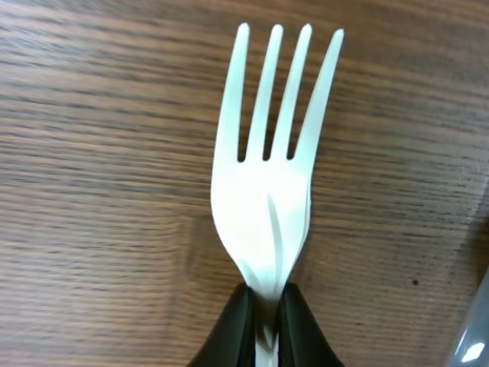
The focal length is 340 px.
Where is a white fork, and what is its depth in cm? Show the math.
Position in the image: (261, 188)
Endpoints: (211, 181), (310, 199)
Span in pixels = √((310 − 211)² + (199 − 181)²) = 101 px
Actual span ≈ 2.7 cm
Distance from the camera = focal length × actual span ÷ span in pixels = 340 × 2.7 ÷ 101 = 9.1 cm
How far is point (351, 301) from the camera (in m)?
0.11
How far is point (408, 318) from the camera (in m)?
0.11
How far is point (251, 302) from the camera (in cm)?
8.2
